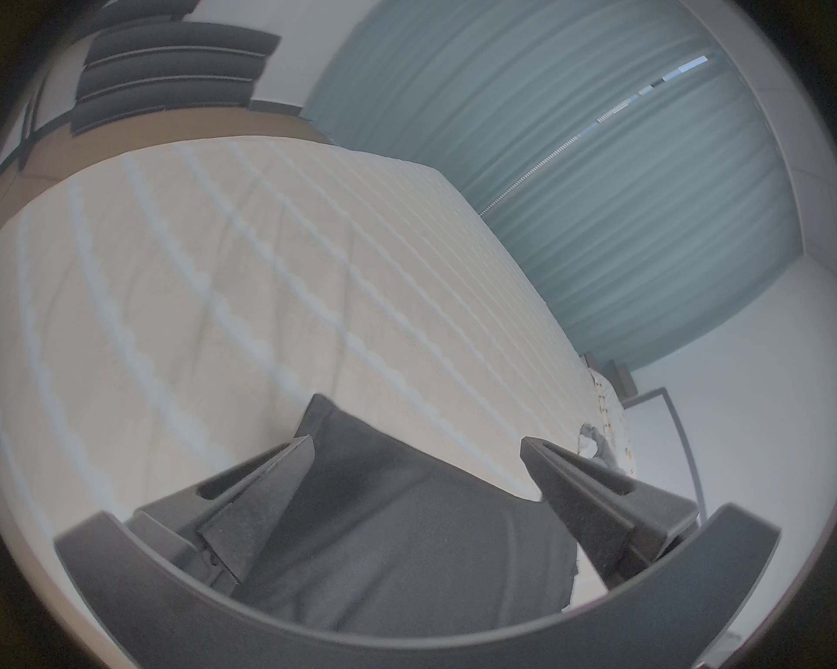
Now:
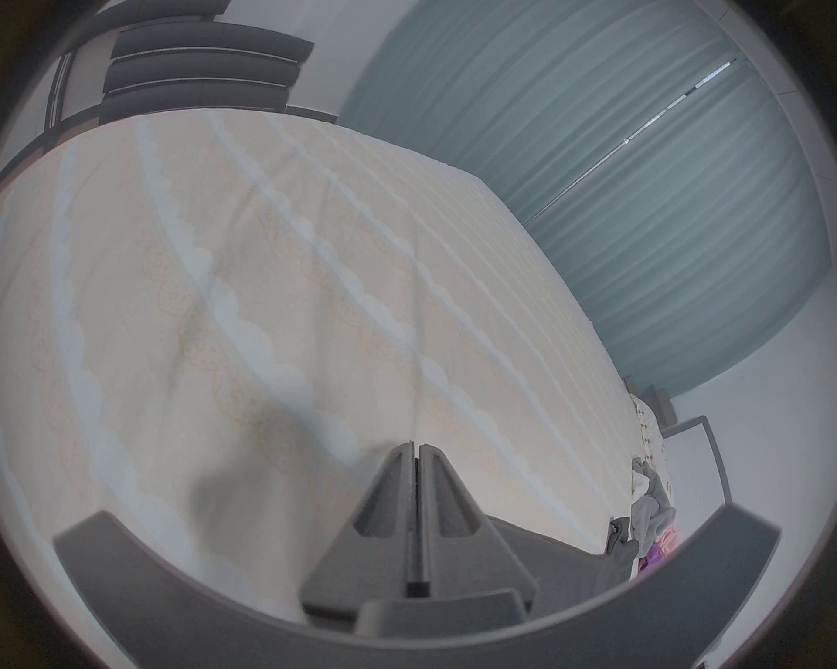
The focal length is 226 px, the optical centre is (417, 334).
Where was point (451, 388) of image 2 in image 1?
[368, 352]
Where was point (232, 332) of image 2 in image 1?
[228, 322]
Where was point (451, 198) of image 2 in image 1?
[397, 198]
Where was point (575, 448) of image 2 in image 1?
[496, 407]
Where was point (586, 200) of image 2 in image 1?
[545, 186]
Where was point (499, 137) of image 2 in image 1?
[461, 126]
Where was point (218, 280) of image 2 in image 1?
[216, 292]
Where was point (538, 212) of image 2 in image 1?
[498, 197]
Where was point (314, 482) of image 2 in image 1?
[275, 401]
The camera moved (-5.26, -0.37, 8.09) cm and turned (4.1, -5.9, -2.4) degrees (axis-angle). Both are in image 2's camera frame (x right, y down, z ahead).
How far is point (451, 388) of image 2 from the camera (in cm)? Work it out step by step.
In image 1: (368, 352)
Lens distortion: small
With the camera's turn undone = (368, 352) rotated by (-4.1, 5.9, 2.4) degrees = (391, 366)
Parallax in x = 391 - 451 = -60 px
Pixels from centre = 391 - 417 = -26 px
Depth = (focal length * move right - pixels from centre * move ahead) / parallax = (226 * (-5.26) - (-26) * 8.09) / (-60) = (-1188.76 - (-210.34)) / (-60) = -978.42 / (-60) = 16.3 cm
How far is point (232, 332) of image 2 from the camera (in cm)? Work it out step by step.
In image 1: (228, 322)
Lens distortion: too large to triangulate
Depth ≈ 8.6 cm
